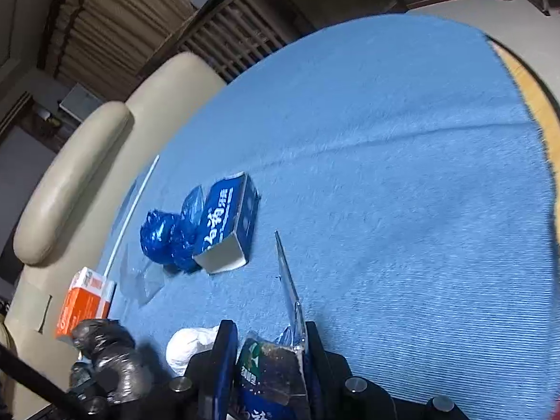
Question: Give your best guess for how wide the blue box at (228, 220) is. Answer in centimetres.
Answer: 5.0 centimetres wide.

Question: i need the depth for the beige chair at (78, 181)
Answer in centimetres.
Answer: About 62.2 centimetres.

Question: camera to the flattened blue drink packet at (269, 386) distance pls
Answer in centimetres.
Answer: Roughly 9.3 centimetres.

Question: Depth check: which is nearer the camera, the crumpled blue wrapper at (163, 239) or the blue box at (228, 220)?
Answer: The blue box.

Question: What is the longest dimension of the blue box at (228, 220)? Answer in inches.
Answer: It comes to about 3.7 inches.

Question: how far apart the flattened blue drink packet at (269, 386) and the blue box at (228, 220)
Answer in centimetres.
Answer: 18.0 centimetres

